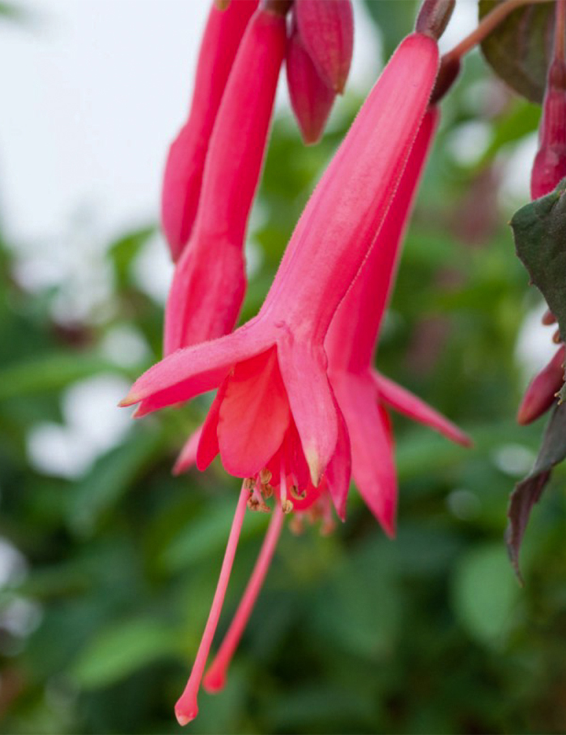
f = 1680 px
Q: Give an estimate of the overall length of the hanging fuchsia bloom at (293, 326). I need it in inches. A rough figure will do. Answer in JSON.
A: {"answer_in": 3}
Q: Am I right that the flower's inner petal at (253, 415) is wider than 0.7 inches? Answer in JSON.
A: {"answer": false}
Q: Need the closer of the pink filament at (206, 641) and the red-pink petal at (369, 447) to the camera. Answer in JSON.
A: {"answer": "pink filament"}
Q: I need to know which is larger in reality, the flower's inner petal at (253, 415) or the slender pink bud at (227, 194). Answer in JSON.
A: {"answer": "slender pink bud"}
